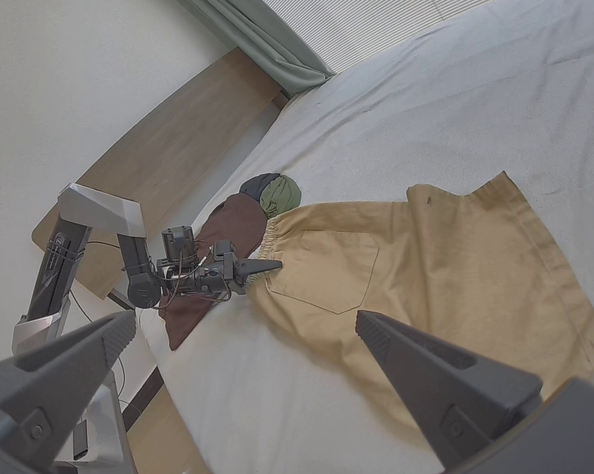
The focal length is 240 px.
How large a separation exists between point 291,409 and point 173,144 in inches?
41.58

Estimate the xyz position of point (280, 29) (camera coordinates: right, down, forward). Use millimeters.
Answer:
(-35, -1073, 966)

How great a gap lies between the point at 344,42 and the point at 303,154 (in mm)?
906

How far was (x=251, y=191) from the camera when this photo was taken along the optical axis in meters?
0.655

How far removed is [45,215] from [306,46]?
149.4cm

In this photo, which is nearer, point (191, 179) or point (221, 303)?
point (221, 303)

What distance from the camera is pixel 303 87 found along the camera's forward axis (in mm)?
1200

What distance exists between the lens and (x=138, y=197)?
826 mm

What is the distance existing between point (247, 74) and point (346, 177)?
1.116 meters

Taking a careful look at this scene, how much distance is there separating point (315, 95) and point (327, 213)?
92.7 centimetres

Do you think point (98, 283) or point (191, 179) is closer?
point (98, 283)

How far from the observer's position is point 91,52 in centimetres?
63.1

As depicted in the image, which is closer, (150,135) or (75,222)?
(75,222)

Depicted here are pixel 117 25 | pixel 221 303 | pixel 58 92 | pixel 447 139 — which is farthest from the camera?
pixel 117 25

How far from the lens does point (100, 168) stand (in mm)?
724

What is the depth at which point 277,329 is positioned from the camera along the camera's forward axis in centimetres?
36.8

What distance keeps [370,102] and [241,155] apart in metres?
0.743

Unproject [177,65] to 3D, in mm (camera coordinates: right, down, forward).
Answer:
(-596, -894, 935)

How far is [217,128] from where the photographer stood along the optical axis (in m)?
1.066

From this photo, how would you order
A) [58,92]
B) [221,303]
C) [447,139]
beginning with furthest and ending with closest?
[58,92]
[221,303]
[447,139]

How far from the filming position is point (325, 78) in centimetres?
114.2

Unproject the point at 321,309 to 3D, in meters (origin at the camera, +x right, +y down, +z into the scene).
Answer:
(0.033, 0.093, 0.312)

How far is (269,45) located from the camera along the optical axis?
3.373 feet
